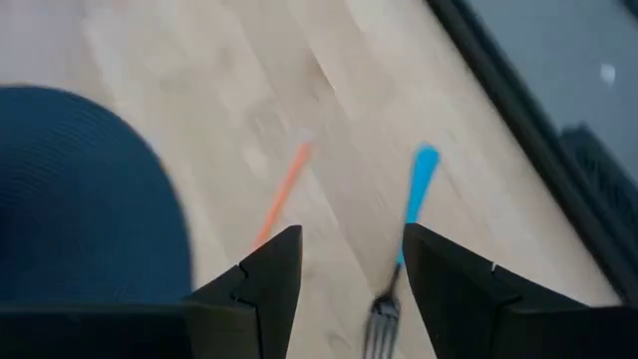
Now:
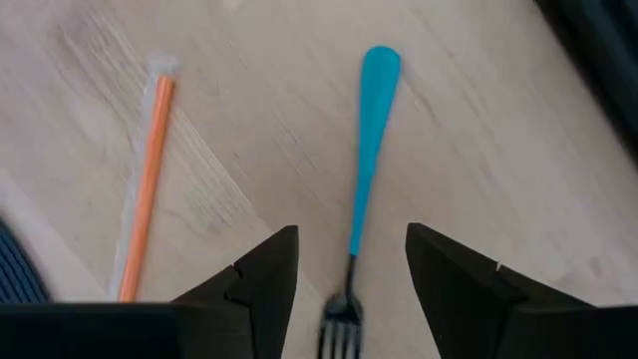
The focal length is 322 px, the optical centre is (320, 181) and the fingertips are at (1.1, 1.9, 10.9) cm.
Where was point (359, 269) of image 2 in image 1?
[401, 275]
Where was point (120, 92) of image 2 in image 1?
[276, 148]
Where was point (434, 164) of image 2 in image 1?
[455, 219]
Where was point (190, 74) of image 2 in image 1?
[318, 146]
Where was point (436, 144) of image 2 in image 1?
[457, 207]
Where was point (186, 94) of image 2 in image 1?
[314, 156]
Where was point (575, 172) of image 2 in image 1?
[541, 237]
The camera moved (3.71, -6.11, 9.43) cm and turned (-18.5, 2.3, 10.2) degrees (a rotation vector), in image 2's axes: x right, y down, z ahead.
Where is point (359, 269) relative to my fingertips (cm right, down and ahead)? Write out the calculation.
In image 1: (401, 275)
Lens distortion: small
With the camera's turn undone = (401, 275) rotated by (18.5, -2.3, -10.2) degrees = (391, 155)
Disparity in y = 155 − 269 = -114 px
Pixels from centre = 155 − 181 = -26 px
Depth = (focal length × move down − pixels from centre × move ahead) ÷ disparity = (322 × (-6.11) − (-26) × 9.43) ÷ (-114) = (-1967.42 − (-245.18)) ÷ (-114) = -1722.24 ÷ (-114) = 15.1 cm
Right of the camera = (x − centre x) × depth ÷ focal length = (359 − 320) × 15.1 ÷ 322 = 1.8 cm
Down from the camera = (y − centre y) × depth ÷ focal length = (269 − 181) × 15.1 ÷ 322 = 4.1 cm
Offset = (right, down, depth) − fingertips = (1.8, 4.1, 15.1) − (1.1, 1.9, 10.9) = (0.7, 2.2, 4.2) cm
Would closing now pinch that exact spot? no
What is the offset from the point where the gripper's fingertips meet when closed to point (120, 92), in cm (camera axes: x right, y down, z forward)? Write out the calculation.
In image 1: (276, 148)
Lens distortion: small
With the camera's turn undone = (276, 148) rotated by (18.5, -2.3, -10.2) degrees = (243, 46)
Disparity in x = 243 − 120 = 123 px
Pixels from centre = 243 − 320 = -77 px
Depth = (focal length × move right − pixels from centre × move ahead) ÷ disparity = (322 × 3.71 − (-77) × 9.43) ÷ 123 = (1194.62 − (-726.11)) ÷ 123 = 1920.73 ÷ 123 = 15.6 cm
Right of the camera = (x − centre x) × depth ÷ focal length = (120 − 320) × 15.6 ÷ 322 = -9.7 cm
Down from the camera = (y − centre y) × depth ÷ focal length = (92 − 181) × 15.6 ÷ 322 = -4.3 cm
Offset = (right, down, depth) − fingertips = (-9.7, -4.3, 15.6) − (1.1, 1.9, 10.9) = (-10.8, -6.2, 4.7) cm
Would closing now pinch that exact spot? no
